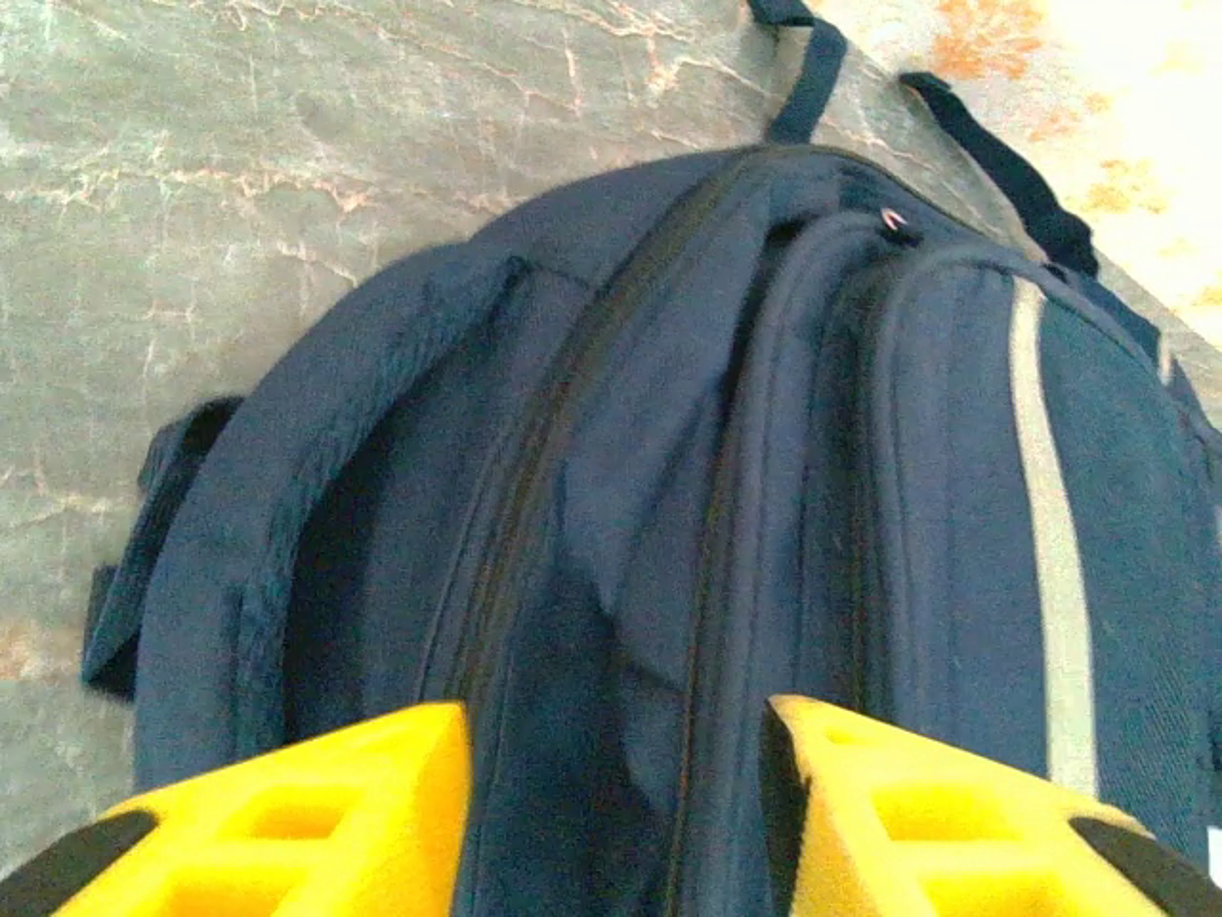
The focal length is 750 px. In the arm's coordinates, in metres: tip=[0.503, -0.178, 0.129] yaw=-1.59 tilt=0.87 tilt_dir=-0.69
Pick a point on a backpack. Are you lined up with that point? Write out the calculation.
Backpack: at (728, 430)
Going straight down, the gripper lands at: (483, 709)
Gap right in the picture ≈ 0.044 m
Gap up in the picture ≈ 0.050 m
Picture right, in the arm's axes = (cos(yaw), sin(yaw)) = (cos(-1.59), sin(-1.59)) = (-0.019, -1.000)
Picture up, in the arm's axes = (-sin(yaw), cos(yaw)) = (1.000, -0.019)
Move = gap right × picture right + gap up × picture up = 0.044 × (-0.019, -1.000) + 0.050 × (1.000, -0.019) = (0.049, -0.045) m
Target = tip + move = (0.503, -0.178) + (0.049, -0.045) = (0.552, -0.223) m
Distance to move = √(0.049² + (-0.045)²) = 0.067 m
Lined up (within 0.02 m)? 0.067 ≥ 0.02, so no
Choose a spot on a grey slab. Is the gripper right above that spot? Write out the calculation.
Grey slab: at (218, 161)
Going straight down, the gripper lands at: (483, 709)
Gap right in the picture ≈ -0.039 m
Gap up in the picture ≈ 0.125 m
Picture right, in the arm's axes = (cos(yaw), sin(yaw)) = (cos(-1.59), sin(-1.59)) = (-0.019, -1.000)
Picture up, in the arm's axes = (-sin(yaw), cos(yaw)) = (1.000, -0.019)
Move = gap right × picture right + gap up × picture up = -0.039 × (-0.019, -1.000) + 0.125 × (1.000, -0.019) = (0.126, 0.037) m
Target = tip + move = (0.503, -0.178) + (0.126, 0.037) = (0.629, -0.141) m
Distance to move = √(0.126² + 0.037²) = 0.131 m
Lined up (within 0.02 m)? 0.131 ≥ 0.02, so no
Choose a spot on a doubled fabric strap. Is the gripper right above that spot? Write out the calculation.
Doubled fabric strap: at (1062, 234)
Going straight down, the gripper lands at: (483, 709)
Gap right in the picture ≈ 0.355 m
Gap up in the picture ≈ 0.209 m
Picture right, in the arm's axes = (cos(yaw), sin(yaw)) = (cos(-1.59), sin(-1.59)) = (-0.019, -1.000)
Picture up, in the arm's axes = (-sin(yaw), cos(yaw)) = (1.000, -0.019)
Move = gap right × picture right + gap up × picture up = 0.355 × (-0.019, -1.000) + 0.209 × (1.000, -0.019) = (0.202, -0.359) m
Target = tip + move = (0.503, -0.178) + (0.202, -0.359) = (0.705, -0.537) m
Distance to move = √(0.202² + (-0.359)²) = 0.412 m
Lined up (within 0.02 m)? 0.412 ≥ 0.02, so no
